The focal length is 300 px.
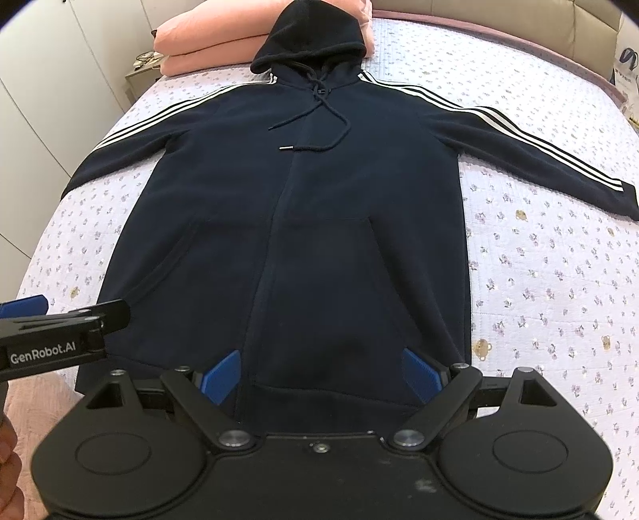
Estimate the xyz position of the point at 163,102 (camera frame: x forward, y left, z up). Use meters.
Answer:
(0.604, 0.413, 0.470)

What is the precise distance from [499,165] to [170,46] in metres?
0.906

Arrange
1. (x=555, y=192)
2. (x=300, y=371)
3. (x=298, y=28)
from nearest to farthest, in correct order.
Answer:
(x=300, y=371)
(x=555, y=192)
(x=298, y=28)

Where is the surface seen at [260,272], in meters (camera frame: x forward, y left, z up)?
(0.350, 0.072, 0.012)

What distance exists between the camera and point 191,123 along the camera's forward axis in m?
0.515

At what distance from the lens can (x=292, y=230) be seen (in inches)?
14.72

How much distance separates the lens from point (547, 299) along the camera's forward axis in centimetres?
31.3

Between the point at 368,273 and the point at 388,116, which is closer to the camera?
the point at 368,273

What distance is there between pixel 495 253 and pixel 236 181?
1.260 feet

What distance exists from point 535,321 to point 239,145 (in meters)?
0.525

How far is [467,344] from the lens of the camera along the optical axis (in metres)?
0.294

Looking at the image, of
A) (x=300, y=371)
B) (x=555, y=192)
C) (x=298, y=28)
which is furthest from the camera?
(x=298, y=28)

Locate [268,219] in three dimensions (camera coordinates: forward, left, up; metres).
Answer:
(0.385, 0.070, 0.082)

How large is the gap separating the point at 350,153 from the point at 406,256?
0.204m

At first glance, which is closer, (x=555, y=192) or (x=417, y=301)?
(x=417, y=301)

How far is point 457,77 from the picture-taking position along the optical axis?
578mm

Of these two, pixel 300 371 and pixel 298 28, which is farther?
pixel 298 28

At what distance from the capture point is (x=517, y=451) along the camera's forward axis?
0.045m

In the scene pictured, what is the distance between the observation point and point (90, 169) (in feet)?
1.689

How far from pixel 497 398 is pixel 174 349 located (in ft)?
1.093

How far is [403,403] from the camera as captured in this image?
0.272m

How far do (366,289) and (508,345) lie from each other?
0.183 meters

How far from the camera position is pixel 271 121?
49.4 cm
